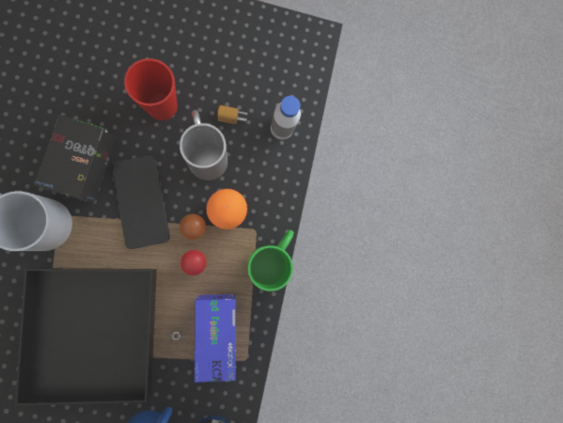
(1) Can you tell if pixel <1, 233> is more than 30 cm away from the camera?
Solution: yes
(2) Need depth of the cup at <152, 87> from the camera. Report lengths in cm.
Solution: 68.5 cm
(3) What's the distance from my viewpoint to the ball at <193, 262>? Report lengths in cm.
Solution: 64.7 cm
(4) Which one's further back, pixel <409, 327> or the mug at <25, 221>?
Solution: pixel <409, 327>
